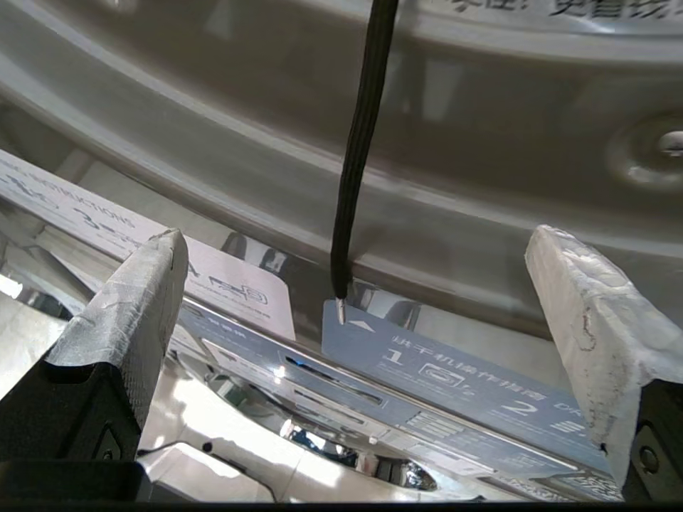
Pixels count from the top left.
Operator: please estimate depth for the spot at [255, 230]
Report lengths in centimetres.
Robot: 17.1 cm
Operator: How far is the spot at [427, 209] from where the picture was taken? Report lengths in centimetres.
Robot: 14.7 cm
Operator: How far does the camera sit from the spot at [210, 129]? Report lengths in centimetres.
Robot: 15.4 cm
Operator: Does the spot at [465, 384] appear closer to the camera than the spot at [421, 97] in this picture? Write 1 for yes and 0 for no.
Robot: 0
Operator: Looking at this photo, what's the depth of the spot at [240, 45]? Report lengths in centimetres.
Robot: 12.9 cm
